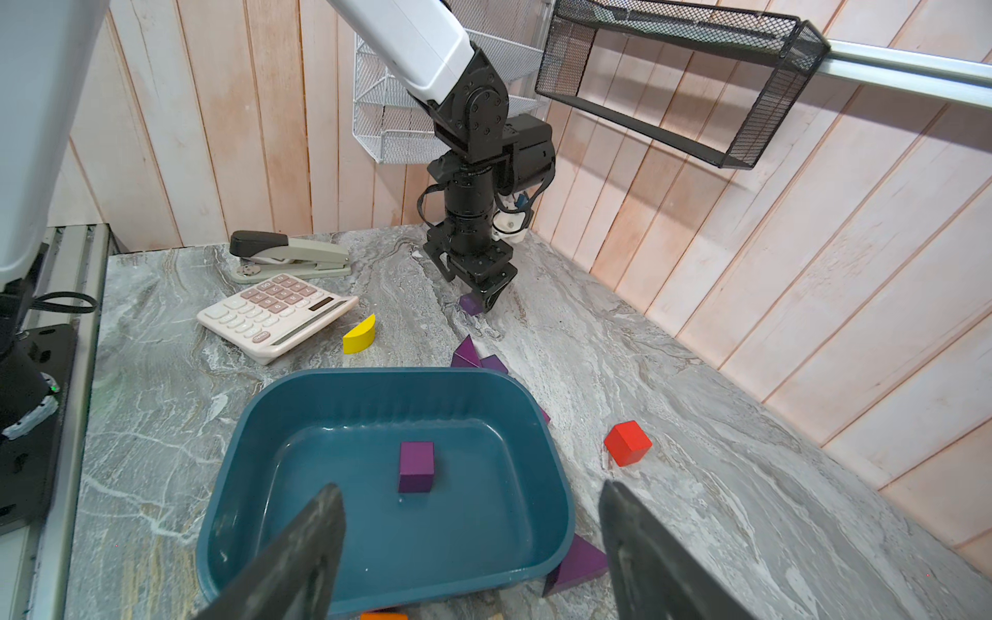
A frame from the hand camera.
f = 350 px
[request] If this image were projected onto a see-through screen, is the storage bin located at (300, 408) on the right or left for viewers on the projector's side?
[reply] left
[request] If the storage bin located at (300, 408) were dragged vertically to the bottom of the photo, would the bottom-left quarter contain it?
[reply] yes
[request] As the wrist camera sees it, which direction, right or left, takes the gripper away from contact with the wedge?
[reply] left
